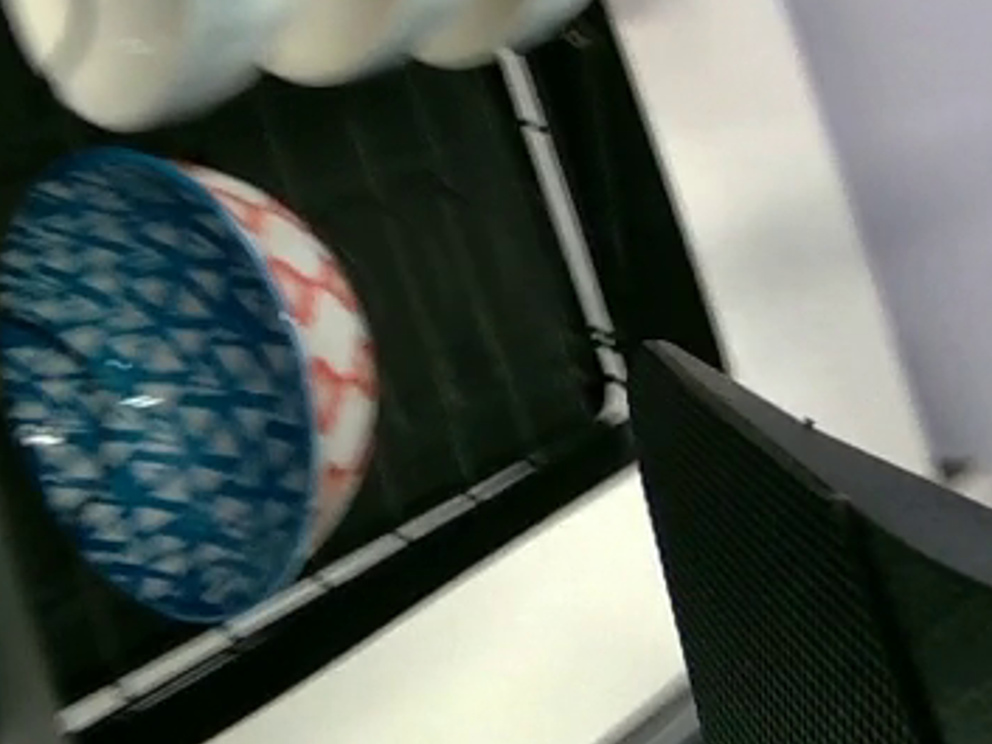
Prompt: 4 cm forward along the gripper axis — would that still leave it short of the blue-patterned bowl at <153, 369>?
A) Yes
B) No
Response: A

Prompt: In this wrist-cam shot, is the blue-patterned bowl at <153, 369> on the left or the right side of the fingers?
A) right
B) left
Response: B

